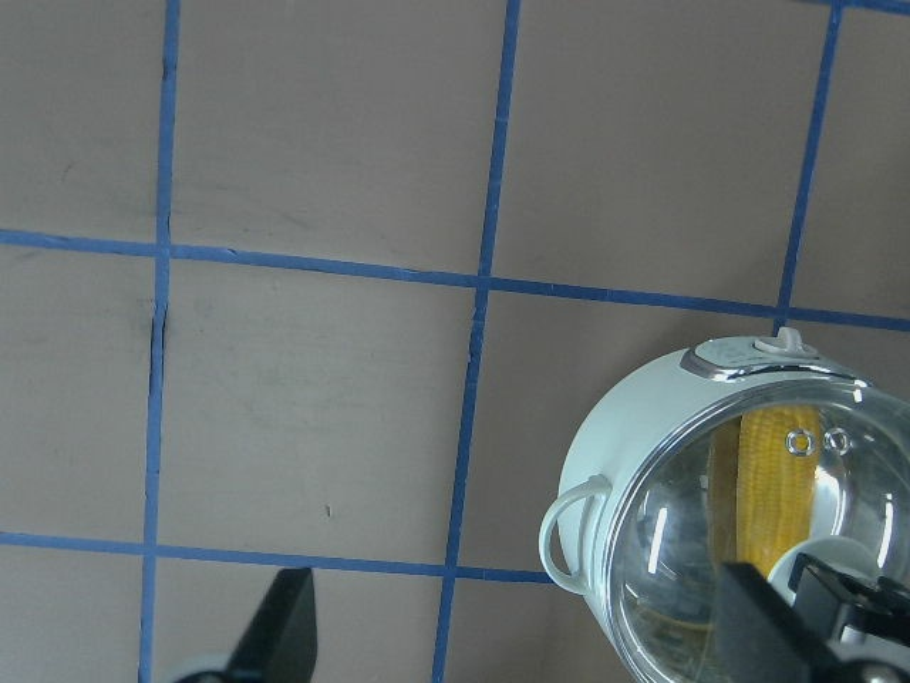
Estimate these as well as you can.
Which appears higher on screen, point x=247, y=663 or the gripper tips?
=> the gripper tips
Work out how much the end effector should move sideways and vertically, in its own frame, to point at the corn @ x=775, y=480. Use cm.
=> right 20.3, down 6.6
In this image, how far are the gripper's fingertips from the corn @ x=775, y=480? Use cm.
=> 35.3
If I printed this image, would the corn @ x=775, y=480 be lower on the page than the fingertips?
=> no
